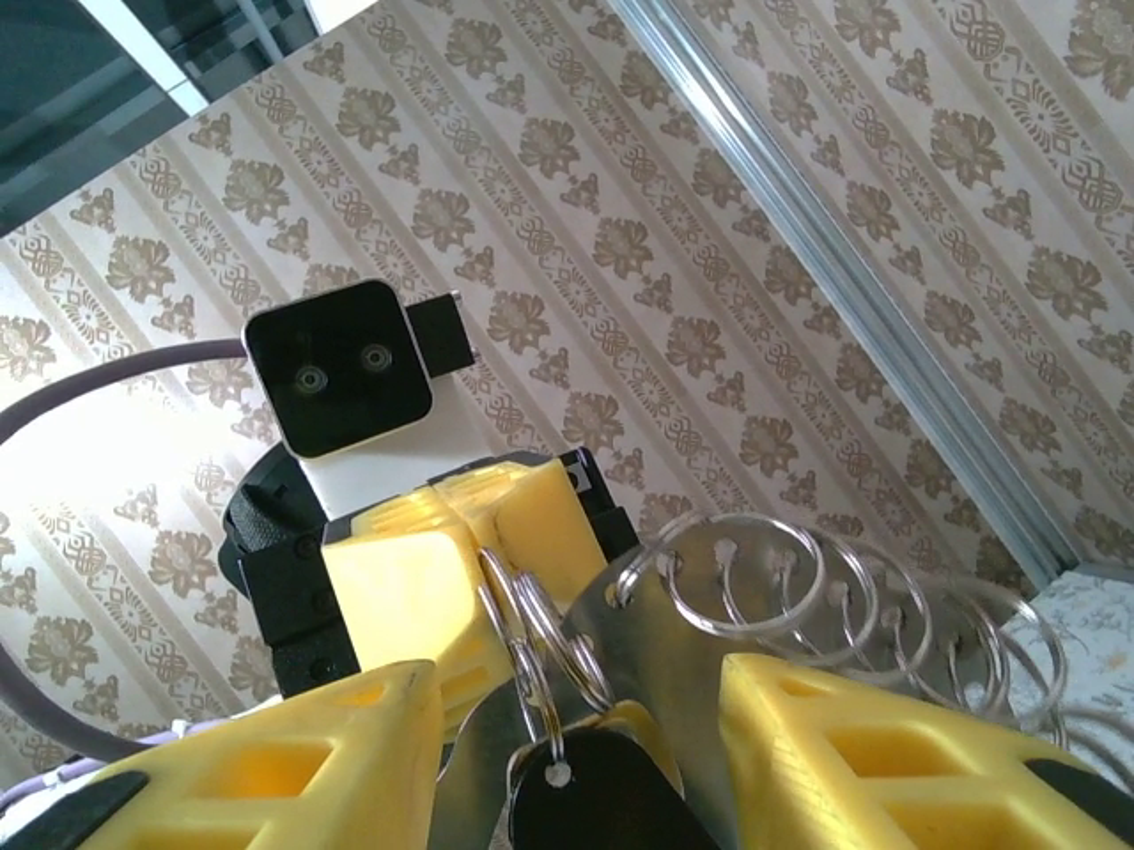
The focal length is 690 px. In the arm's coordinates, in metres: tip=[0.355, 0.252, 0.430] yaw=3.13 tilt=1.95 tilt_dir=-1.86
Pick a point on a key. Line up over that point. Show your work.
Key: pixel (576, 797)
Spot straight below the gripper: (638, 769)
Gap right in the image ~ -0.009 m
Gap up in the image ~ -0.001 m
Image right, in the arm's axes = (cos(yaw), sin(yaw)) = (cos(3.13), sin(3.13)) = (-1.000, 0.012)
Image up, in the arm's axes = (-sin(yaw), cos(yaw)) = (-0.012, -1.000)
Move = gap right * image right + gap up * image up = -0.009 * (-1.000, 0.012) + (-0.001) * (-0.012, -1.000) = (0.009, 0.001) m
Goal = tip + move = (0.355, 0.252) + (0.009, 0.001) = (0.364, 0.253) m
Distance to move = sqrt(0.009**2 + 0.001**2) = 0.009 m
Already lined up (within 0.02 m)? 0.009 < 0.02, so yes
